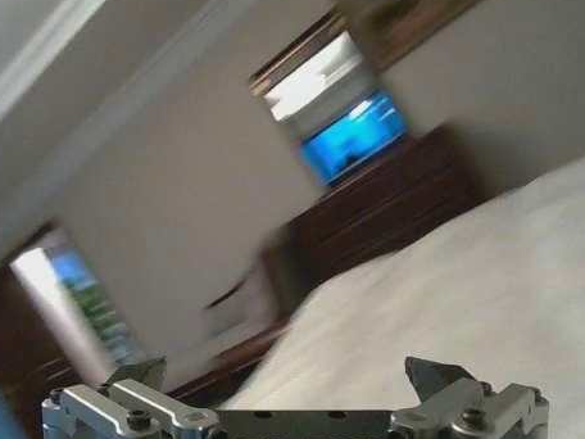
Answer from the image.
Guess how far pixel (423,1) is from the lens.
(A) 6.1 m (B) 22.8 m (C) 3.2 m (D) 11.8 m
(C)
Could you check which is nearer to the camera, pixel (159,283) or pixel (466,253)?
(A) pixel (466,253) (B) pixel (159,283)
(A)
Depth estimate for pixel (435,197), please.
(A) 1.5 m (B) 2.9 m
(B)
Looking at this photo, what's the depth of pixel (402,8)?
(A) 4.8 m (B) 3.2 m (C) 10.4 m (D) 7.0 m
(B)
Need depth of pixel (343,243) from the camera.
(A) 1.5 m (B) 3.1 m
(B)
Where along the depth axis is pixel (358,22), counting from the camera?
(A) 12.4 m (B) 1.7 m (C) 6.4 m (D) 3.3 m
(D)
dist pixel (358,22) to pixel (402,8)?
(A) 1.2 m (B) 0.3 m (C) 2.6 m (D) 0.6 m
(B)
